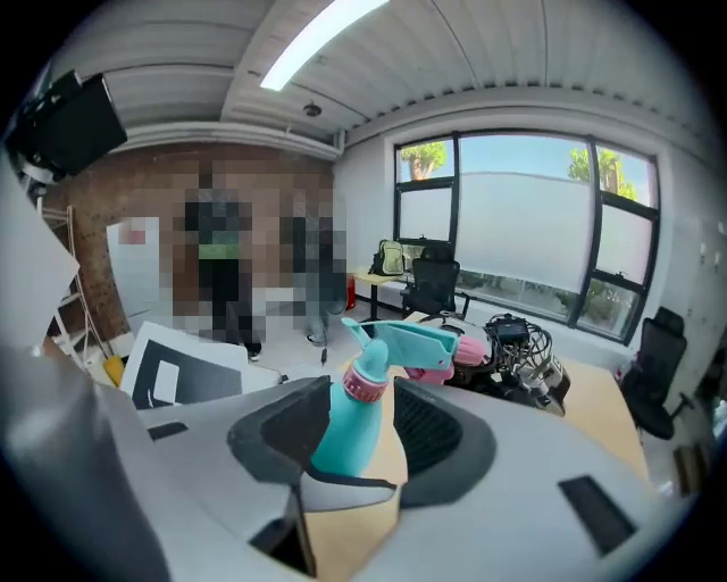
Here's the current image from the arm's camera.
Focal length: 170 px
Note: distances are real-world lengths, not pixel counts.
| measured distance the spot at (295, 341) to the spot at (456, 279) | 6 ft |
| more distant: the spot at (460, 283) or the spot at (456, 279) | The spot at (460, 283) |
| sensor-to-spot at (295, 341) distance | 6 ft |
| distance between the spot at (378, 179) and the spot at (500, 290) | 7 ft |
